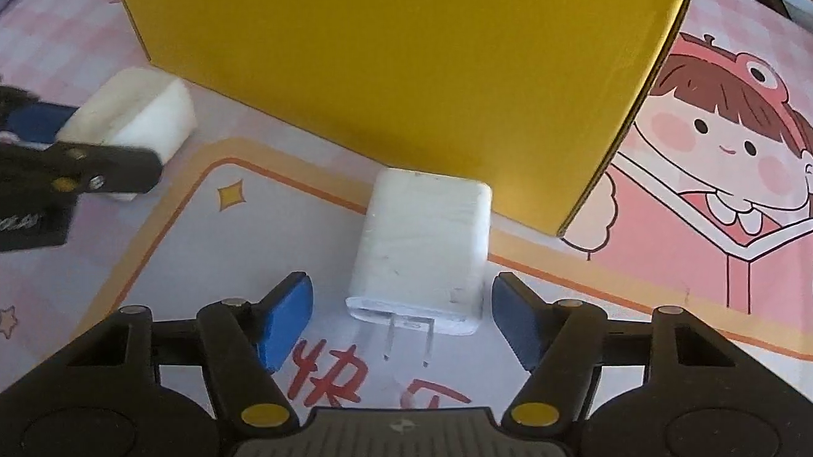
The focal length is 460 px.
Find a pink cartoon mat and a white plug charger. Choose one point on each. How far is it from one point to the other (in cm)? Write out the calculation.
Pink cartoon mat: pixel (752, 194), depth ~ 19.0 cm
White plug charger: pixel (424, 255), depth ~ 14.4 cm
Gap across the image ~ 17.9 cm
Depth gap = 19.0 - 14.4 = 4.6 cm
Straight-line distance = sqrt(gap across the image**2 + depth gap**2) = sqrt(17.9**2 + 4.6**2) = 18.5 cm
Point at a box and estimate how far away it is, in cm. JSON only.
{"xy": [389, 34], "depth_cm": 13.5}
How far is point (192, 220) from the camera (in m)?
0.18
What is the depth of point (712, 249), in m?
0.17
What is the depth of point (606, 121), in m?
0.12
